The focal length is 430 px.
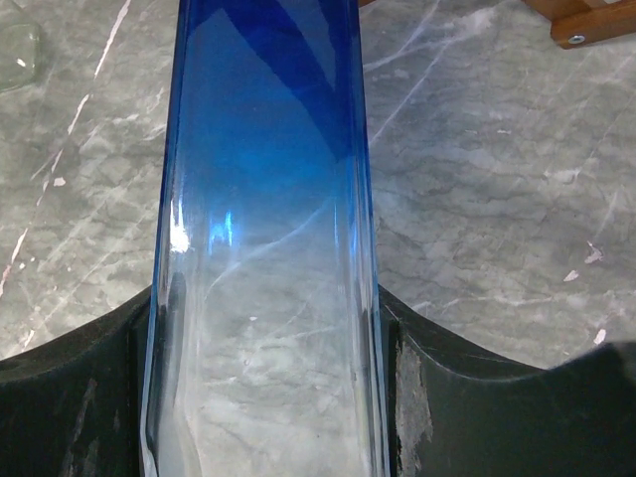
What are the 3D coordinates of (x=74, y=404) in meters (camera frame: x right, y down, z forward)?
(-0.043, 0.029, 0.073)

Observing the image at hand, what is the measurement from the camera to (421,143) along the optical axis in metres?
0.249

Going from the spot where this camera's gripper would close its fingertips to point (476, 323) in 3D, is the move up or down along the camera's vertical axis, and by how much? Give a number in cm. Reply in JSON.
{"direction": "down", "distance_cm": 2.6}

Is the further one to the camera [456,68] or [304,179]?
[456,68]

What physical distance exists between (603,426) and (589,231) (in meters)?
0.223

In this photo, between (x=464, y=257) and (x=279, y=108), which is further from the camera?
(x=464, y=257)

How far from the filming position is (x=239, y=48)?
130mm

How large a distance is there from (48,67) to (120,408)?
298 millimetres

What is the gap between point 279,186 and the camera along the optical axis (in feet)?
0.388

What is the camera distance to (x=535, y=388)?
45 millimetres

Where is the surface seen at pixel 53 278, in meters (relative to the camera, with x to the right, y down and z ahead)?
(-0.170, 0.026, 0.265)

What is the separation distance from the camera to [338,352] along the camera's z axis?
0.107m

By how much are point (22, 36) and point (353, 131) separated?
30.4 centimetres

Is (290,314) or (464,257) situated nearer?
(290,314)

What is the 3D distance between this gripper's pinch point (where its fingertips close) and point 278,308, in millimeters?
39

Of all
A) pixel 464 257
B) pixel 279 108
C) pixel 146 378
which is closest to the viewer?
pixel 146 378

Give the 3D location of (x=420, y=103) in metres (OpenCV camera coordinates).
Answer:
(0.059, -0.078, 0.253)

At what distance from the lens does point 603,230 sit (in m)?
0.230

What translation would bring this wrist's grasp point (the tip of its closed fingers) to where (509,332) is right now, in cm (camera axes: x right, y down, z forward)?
(11.3, 3.0, 7.9)

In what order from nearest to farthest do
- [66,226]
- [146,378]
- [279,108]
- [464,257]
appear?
[146,378] < [279,108] < [464,257] < [66,226]

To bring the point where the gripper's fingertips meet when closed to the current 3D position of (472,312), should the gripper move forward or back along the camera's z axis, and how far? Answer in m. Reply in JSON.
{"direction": "forward", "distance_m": 0.082}

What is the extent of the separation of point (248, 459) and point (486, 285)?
6.66 inches

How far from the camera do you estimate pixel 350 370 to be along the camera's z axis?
106 mm

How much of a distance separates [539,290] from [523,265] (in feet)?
0.048

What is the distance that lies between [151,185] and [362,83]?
18.0 centimetres

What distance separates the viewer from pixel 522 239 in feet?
0.768

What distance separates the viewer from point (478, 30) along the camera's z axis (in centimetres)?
25.7
